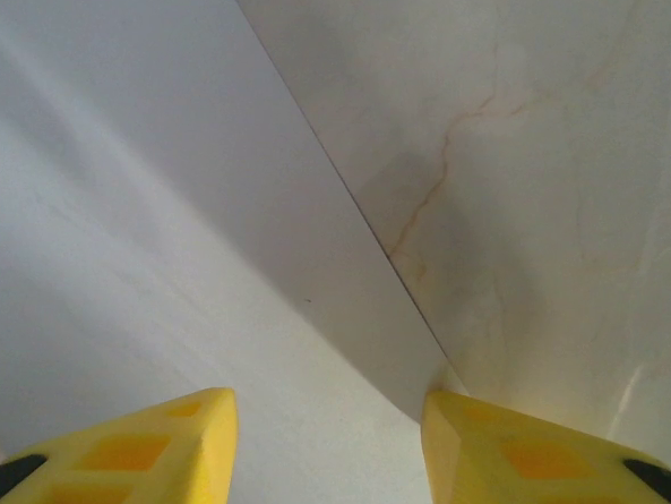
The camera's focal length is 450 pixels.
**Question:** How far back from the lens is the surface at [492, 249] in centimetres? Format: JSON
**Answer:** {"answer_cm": 7.4}

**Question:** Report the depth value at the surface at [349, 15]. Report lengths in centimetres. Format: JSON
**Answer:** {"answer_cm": 6.9}

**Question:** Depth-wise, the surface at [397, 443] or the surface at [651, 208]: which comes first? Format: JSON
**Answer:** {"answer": "surface at [651, 208]"}

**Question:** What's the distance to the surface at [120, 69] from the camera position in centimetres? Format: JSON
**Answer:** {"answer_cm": 9.3}

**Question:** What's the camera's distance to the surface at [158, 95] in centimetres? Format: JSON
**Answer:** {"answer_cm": 9.1}

